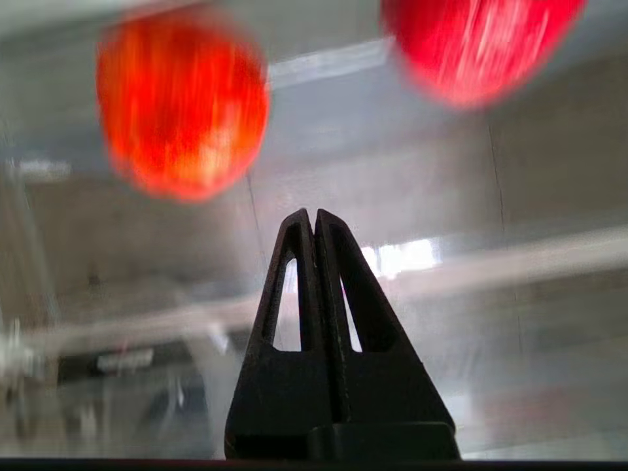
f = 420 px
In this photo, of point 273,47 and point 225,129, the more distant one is point 273,47.
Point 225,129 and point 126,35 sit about 5.6cm from each other.
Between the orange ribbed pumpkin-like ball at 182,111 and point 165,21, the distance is 3.7cm.
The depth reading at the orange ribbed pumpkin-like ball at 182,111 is 17.9cm.
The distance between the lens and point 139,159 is 18.7cm.
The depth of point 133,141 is 18.5cm.
